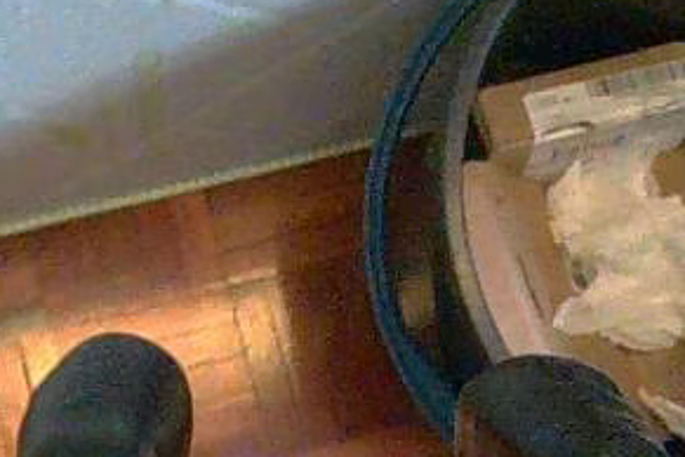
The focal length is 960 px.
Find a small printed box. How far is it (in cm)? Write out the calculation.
Pixel: (594, 102)
Endpoints: (586, 63), (606, 146)
Size in the image = √((606 − 586)² + (146 − 63)²) = 85 px
Actual size ≈ 4.5 cm
Distance from the camera = focal length × actual size ÷ size in the image = 960 × 4.5 ÷ 85 = 50.8 cm
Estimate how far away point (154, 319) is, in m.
0.627
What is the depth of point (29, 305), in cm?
62.5
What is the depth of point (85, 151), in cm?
51.4
